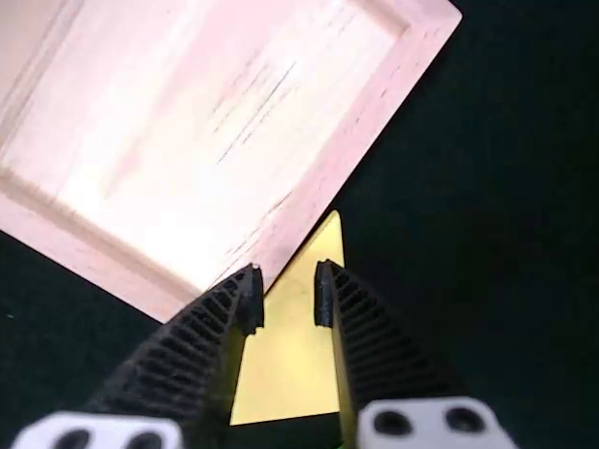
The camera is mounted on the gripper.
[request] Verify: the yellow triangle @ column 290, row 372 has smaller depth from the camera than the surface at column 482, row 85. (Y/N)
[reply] N.
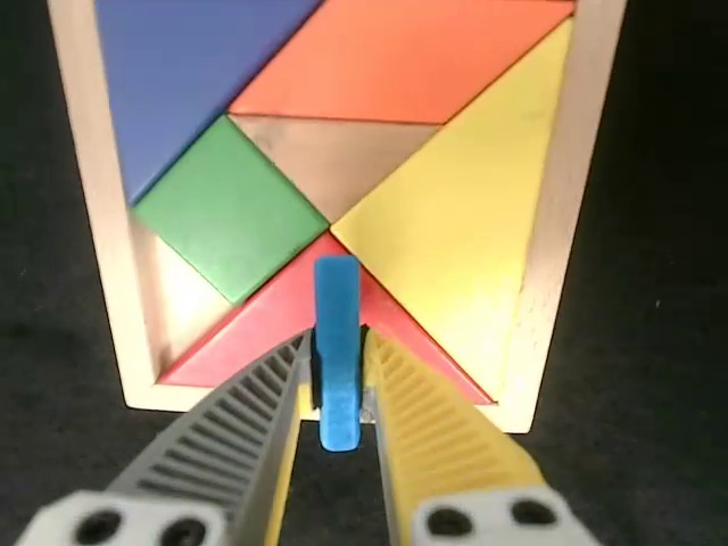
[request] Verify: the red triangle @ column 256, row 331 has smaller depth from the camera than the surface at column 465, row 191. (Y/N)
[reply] N.
